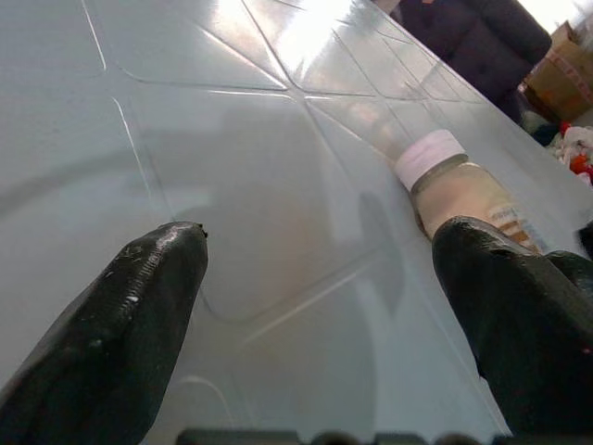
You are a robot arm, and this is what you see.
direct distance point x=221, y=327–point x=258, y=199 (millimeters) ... 61
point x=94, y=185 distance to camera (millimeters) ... 116
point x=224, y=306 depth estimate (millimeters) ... 115
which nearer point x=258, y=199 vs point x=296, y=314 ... point x=296, y=314
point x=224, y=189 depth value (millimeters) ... 147
